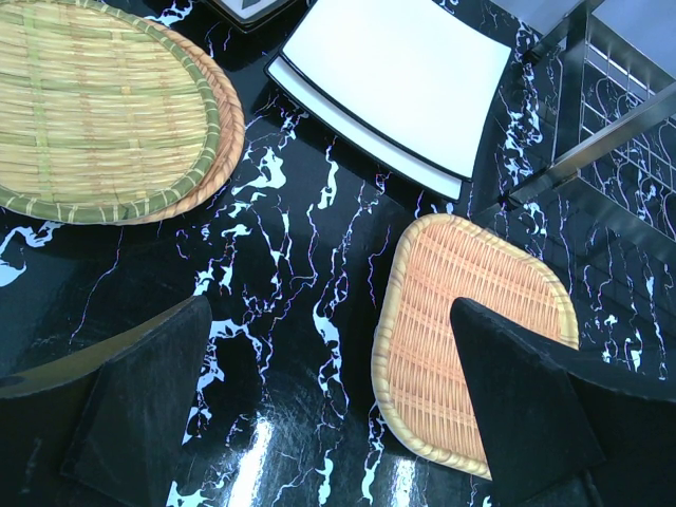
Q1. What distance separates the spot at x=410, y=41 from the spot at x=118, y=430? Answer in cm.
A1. Roughly 44.9 cm in a straight line.

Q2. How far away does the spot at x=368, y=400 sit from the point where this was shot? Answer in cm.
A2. Around 31.9 cm.

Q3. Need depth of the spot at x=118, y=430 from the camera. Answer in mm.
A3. 85 mm from the camera.

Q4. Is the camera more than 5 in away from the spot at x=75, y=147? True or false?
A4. True.

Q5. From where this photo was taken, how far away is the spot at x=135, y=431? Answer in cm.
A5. I'd estimate 9.2 cm.

